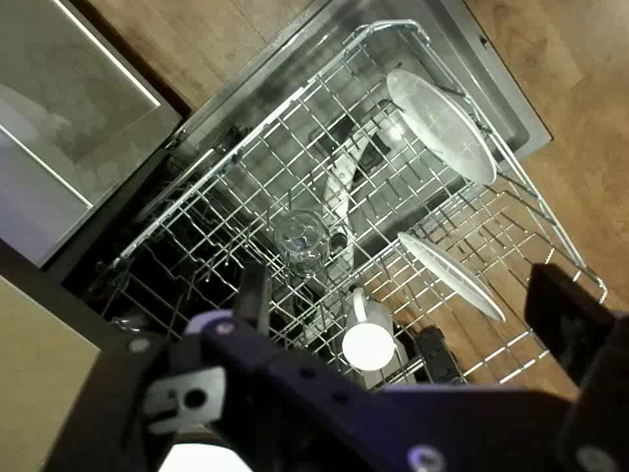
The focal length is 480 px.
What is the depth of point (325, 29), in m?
1.030
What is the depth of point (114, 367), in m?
0.101
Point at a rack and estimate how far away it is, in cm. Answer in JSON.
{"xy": [426, 192], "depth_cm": 80.6}
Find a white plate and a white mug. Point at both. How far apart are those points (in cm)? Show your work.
White plate: at (452, 149), depth ≈ 68.5 cm
White mug: at (367, 338), depth ≈ 77.0 cm
Gap in the image plane ≈ 30.8 cm
Depth gap = 77.0 − 68.5 = 8.5 cm
Straight-line distance = √(gap in the image plane² + depth gap²) = √(30.8² + 8.5²) = 32.0 cm
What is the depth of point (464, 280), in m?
0.703
